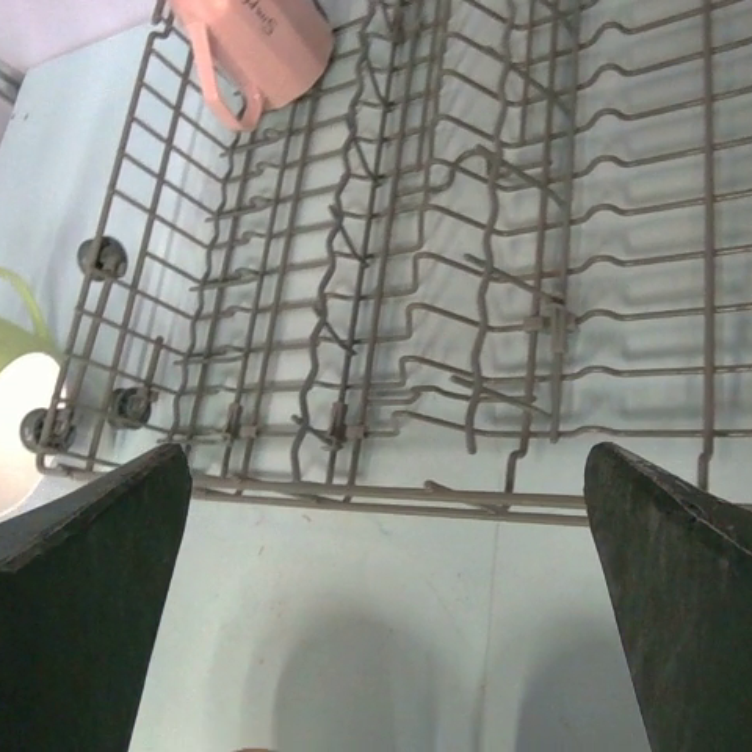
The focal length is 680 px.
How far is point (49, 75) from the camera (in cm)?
78.4
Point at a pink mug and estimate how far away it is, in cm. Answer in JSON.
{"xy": [262, 38], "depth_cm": 45.3}
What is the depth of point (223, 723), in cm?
38.5
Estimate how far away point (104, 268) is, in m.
0.447
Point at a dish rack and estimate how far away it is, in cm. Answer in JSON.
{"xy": [603, 220], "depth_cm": 35.4}
